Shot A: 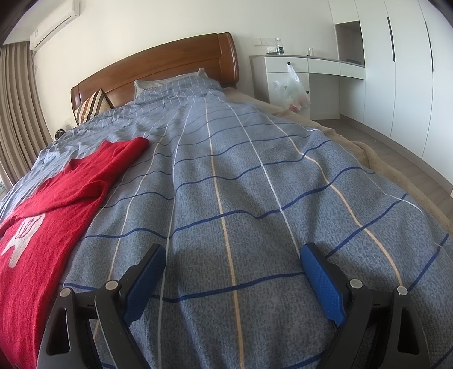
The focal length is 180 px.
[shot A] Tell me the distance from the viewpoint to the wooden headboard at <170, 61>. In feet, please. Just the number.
4.5

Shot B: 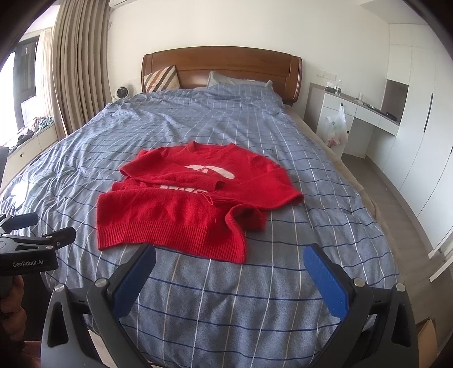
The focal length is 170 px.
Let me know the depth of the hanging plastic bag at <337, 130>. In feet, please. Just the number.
4.5

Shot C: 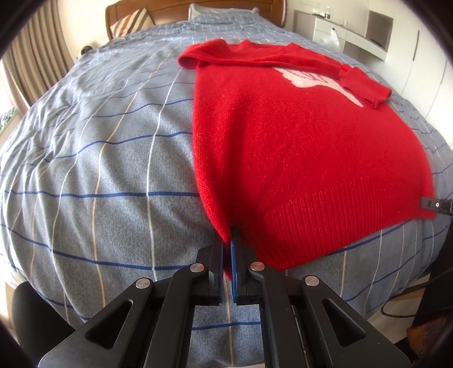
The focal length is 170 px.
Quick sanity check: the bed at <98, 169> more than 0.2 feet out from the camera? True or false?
True.

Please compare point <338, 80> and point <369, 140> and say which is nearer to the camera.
point <369, 140>

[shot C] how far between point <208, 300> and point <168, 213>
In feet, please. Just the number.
0.2

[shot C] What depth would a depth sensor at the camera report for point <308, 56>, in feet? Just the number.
0.9

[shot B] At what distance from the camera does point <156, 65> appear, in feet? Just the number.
4.7

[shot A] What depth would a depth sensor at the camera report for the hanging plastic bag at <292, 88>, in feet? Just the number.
4.3

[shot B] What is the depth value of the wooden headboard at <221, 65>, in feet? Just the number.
4.7

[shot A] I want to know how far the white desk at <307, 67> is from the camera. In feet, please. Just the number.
4.1

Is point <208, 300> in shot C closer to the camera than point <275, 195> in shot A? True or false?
True.

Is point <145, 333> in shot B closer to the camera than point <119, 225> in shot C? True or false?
False.

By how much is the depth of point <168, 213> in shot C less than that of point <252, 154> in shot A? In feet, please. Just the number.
0.3

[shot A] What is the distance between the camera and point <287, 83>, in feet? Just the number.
4.3

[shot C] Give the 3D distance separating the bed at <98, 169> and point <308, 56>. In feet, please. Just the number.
1.5

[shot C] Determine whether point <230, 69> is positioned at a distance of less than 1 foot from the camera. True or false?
True.

